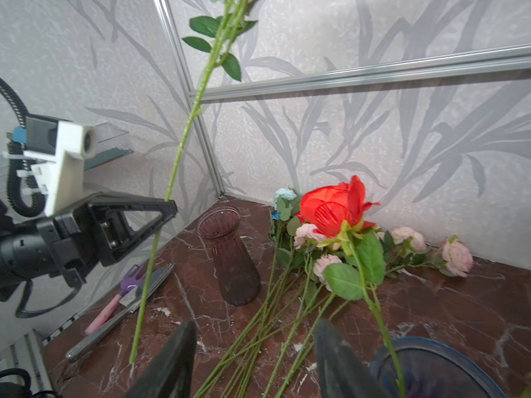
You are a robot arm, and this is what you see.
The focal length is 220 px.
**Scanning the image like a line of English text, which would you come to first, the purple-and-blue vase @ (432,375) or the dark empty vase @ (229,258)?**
the dark empty vase

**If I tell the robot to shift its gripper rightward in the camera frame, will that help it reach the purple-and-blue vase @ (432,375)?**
yes

